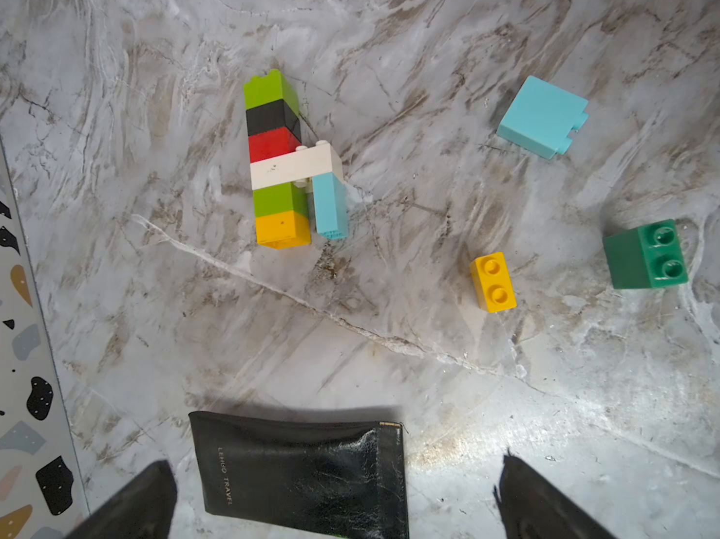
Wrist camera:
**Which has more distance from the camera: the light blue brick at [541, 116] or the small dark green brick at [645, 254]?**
the light blue brick

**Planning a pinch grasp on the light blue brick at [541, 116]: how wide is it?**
4.0 cm

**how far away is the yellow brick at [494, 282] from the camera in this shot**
19.5 cm

